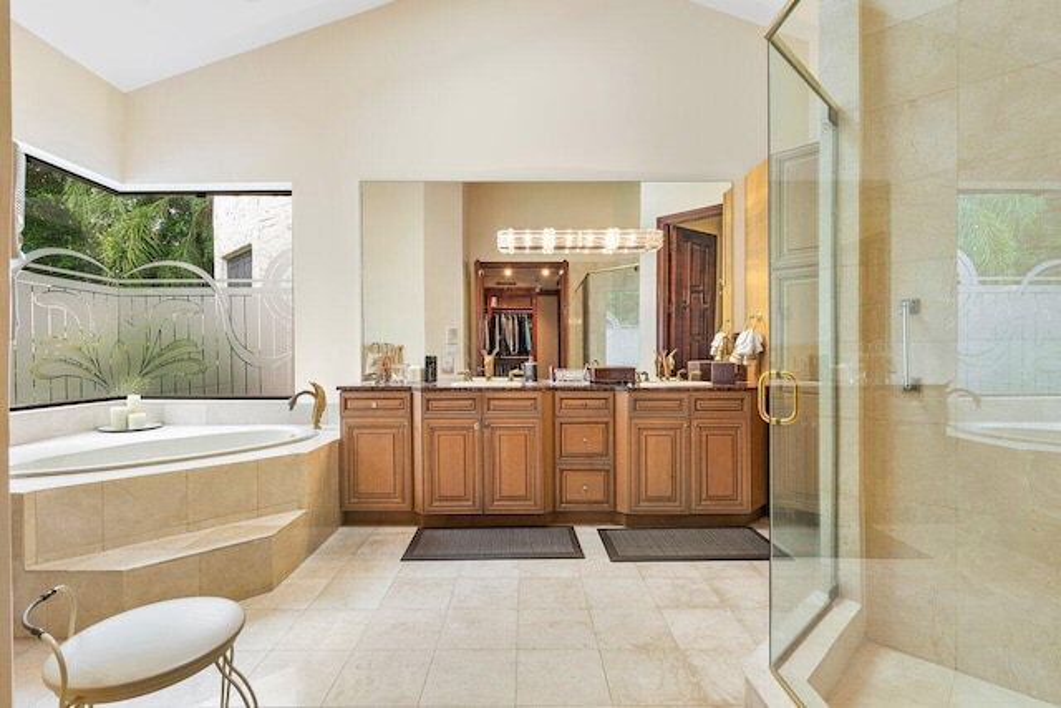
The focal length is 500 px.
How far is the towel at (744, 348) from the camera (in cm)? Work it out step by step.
Edge pixels: (748, 328), (748, 365)
Real size ≈ 25.7 cm
Apparent size = 365 - 328 = 37 px
Distance from the camera = focal length · real size / apparent size = 500 · 25.7 / 37 = 347.3 cm
